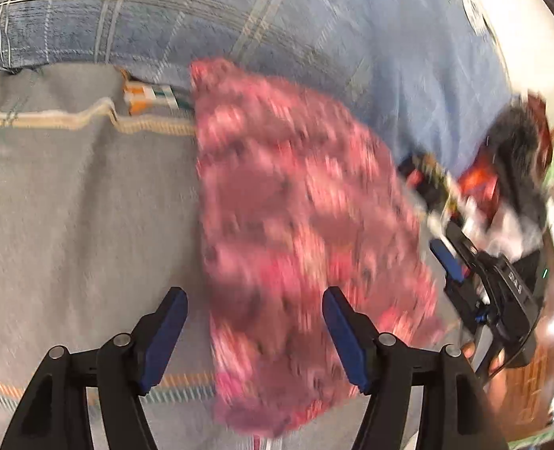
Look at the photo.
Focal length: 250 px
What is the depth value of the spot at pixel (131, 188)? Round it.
roughly 15 cm
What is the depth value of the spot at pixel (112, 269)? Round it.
roughly 12 cm
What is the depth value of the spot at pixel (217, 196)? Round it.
roughly 13 cm
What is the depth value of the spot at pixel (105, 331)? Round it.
roughly 10 cm
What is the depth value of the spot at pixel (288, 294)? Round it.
roughly 12 cm
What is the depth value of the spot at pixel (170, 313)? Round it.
roughly 9 cm
